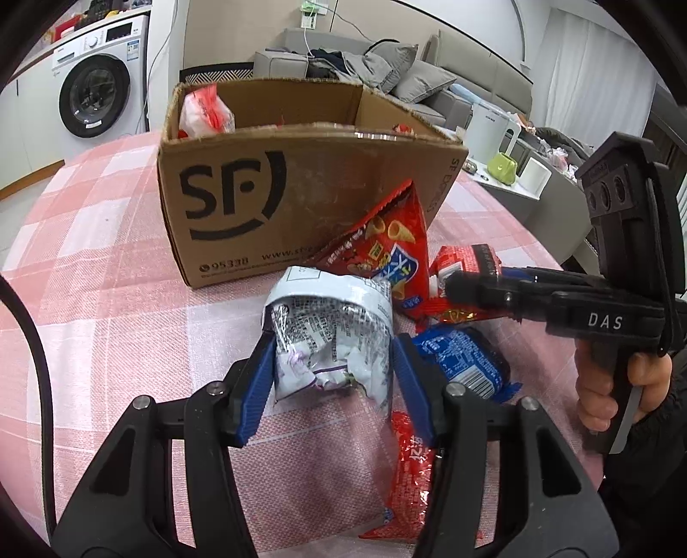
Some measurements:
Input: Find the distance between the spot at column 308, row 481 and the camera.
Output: 4.8 inches
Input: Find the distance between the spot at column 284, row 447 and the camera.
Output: 5.3 inches
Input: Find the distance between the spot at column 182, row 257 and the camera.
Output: 6.5 inches
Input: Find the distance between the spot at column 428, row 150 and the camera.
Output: 7.2 inches
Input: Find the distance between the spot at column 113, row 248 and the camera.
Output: 8.0 inches
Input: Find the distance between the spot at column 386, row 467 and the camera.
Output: 5.3 inches
